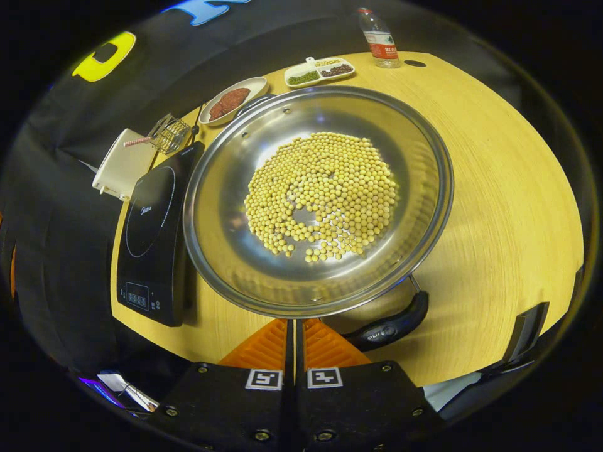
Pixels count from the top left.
Say the depth of the surface at [169, 314]. (Unit: centimetres) Answer in JSON.
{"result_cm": 20}

Say the depth of the surface at [440, 316]. (Unit: centimetres) Answer in JSON.
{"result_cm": 14}

Say the depth of the surface at [360, 248]. (Unit: centimetres) Answer in JSON.
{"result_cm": 18}

Say the depth of the surface at [392, 209]. (Unit: centimetres) Answer in JSON.
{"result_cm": 18}

Say the depth of the surface at [296, 280]. (Unit: centimetres) Answer in JSON.
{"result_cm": 18}

Say the depth of the surface at [405, 294]. (Unit: centimetres) Answer in JSON.
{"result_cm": 16}

Estimate the camera's range to the surface at [311, 267]. (Unit: centimetres) Answer in JSON.
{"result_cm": 19}

